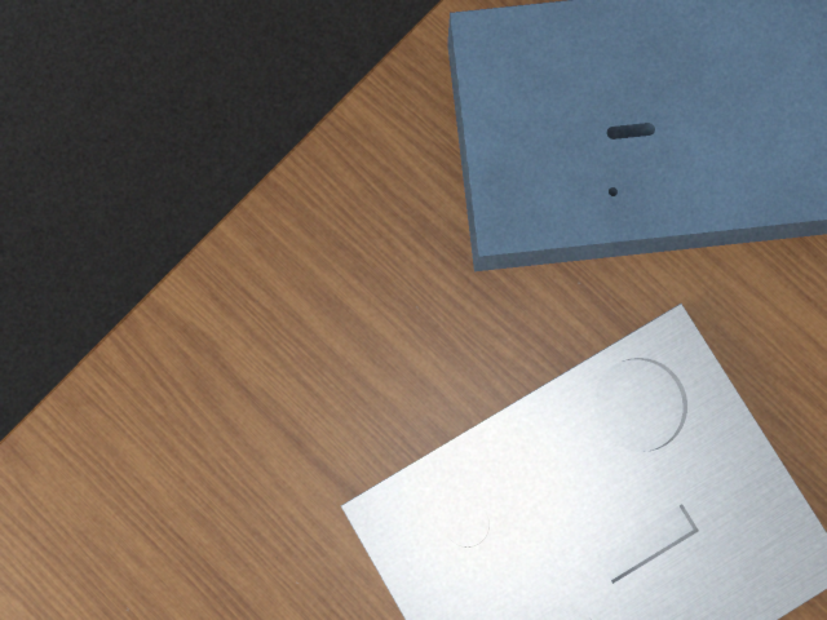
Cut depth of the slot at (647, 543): 1 centimetre
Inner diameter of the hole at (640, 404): 5 centimetres
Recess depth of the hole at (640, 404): 1 centimetre
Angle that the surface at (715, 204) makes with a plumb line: 90 degrees
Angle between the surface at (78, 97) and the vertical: 0 degrees
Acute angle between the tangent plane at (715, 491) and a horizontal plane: 0 degrees
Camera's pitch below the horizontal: 82 degrees
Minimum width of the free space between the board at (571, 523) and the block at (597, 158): 3 centimetres
